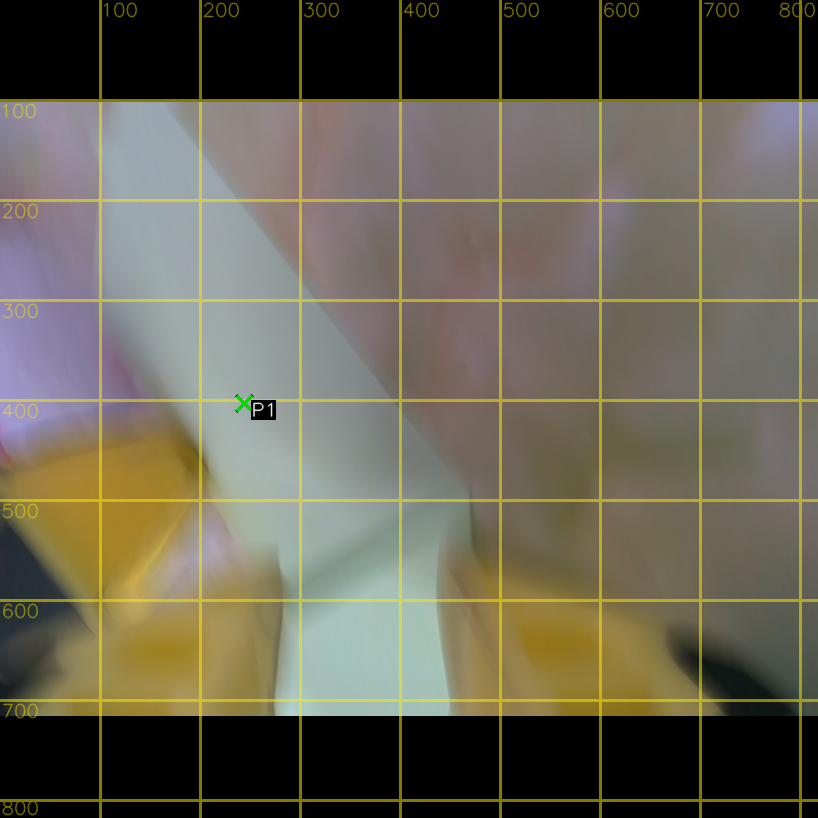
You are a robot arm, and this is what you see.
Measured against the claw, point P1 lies left.
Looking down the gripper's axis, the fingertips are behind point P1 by 4.7cm.
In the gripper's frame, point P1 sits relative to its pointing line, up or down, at 0.7cm up.
